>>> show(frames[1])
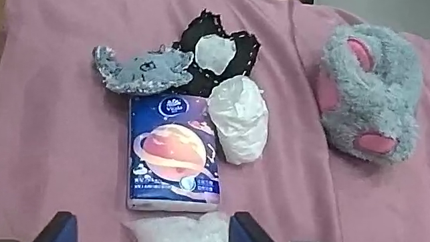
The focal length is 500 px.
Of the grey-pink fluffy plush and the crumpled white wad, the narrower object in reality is the crumpled white wad.
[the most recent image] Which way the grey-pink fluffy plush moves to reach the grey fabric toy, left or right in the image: left.
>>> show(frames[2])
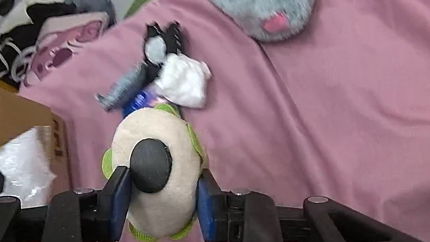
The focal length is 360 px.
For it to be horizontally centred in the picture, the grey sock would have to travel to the right.
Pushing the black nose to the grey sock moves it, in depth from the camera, farther
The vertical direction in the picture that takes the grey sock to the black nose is down.
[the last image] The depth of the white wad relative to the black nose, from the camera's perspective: farther.
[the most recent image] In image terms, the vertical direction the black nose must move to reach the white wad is up.
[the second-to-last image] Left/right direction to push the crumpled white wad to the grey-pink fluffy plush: right.
